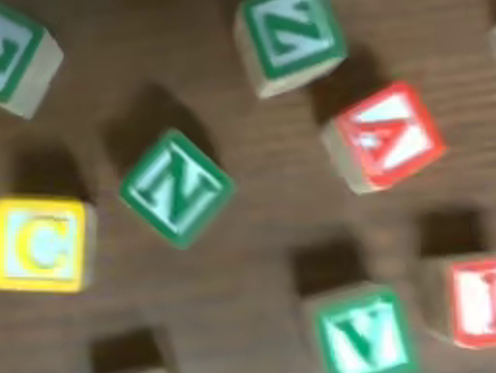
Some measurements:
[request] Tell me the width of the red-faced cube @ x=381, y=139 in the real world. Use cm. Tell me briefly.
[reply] For the red-faced cube @ x=381, y=139, the width is 3.6 centimetres.
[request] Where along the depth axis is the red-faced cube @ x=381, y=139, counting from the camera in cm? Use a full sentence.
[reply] The picture puts the red-faced cube @ x=381, y=139 at a depth of 21.8 centimetres.
